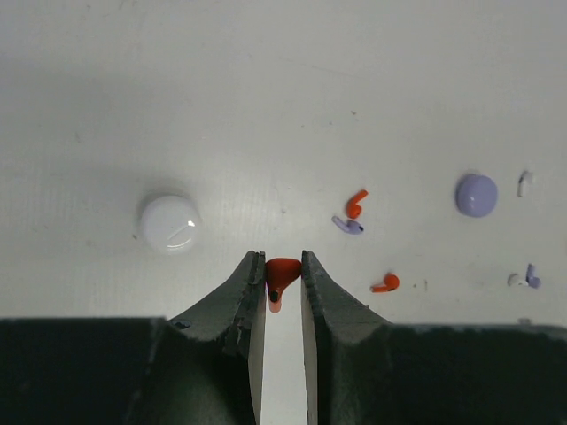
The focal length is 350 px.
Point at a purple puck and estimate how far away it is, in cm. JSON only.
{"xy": [477, 190], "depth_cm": 39.0}
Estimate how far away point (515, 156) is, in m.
0.426
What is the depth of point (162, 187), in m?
0.294
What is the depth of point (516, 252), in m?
0.450
